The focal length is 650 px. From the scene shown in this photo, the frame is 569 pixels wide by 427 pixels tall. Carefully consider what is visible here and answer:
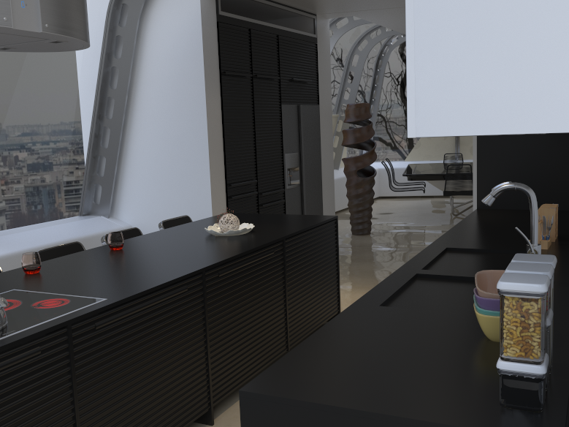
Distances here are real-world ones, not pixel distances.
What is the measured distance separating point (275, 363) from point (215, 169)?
428cm

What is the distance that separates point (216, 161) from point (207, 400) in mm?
3085

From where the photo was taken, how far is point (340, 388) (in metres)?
1.74

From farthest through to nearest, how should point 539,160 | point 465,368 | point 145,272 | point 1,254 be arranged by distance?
point 1,254
point 539,160
point 145,272
point 465,368

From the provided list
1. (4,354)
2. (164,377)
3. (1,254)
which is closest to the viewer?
(4,354)

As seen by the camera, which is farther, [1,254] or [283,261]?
[1,254]

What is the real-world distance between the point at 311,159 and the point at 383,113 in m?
5.79

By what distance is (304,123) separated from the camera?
7.75 meters

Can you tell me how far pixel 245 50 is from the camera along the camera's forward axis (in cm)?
652

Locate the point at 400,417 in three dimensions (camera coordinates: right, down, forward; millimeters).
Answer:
(278, 488, 1556)

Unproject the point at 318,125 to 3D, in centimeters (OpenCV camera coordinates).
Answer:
(43, -110, 809)

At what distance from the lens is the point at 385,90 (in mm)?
13089

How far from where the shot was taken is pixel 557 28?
1294mm

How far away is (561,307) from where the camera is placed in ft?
7.84

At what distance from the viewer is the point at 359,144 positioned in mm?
9246

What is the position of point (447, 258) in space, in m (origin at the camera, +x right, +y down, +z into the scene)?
(0.85, 0.23, 3.39)

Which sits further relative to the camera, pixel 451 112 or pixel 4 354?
pixel 4 354

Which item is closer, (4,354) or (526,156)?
(4,354)

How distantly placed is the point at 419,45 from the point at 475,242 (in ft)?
8.14

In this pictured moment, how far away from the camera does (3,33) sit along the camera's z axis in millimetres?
2385

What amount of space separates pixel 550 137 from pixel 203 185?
3.02 metres

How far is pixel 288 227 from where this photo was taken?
455 centimetres

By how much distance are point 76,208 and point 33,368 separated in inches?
174
